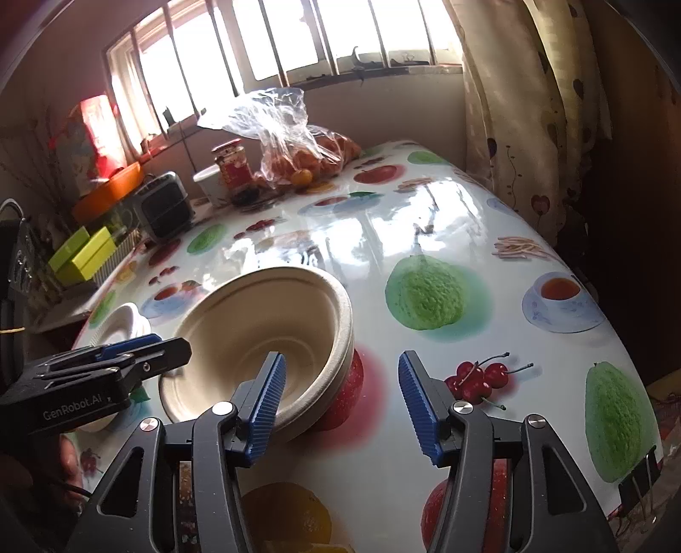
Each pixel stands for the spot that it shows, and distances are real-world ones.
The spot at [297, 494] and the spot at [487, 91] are 63.2 centimeters apart.
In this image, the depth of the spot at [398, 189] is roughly 37.3 centimeters.
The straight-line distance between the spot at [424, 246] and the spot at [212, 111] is 54.7 centimeters.
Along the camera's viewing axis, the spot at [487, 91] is 33.8 centimeters out.
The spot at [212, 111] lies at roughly 43.8 centimeters from the camera.
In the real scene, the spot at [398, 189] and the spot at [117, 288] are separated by 55.9 centimeters, point to point.
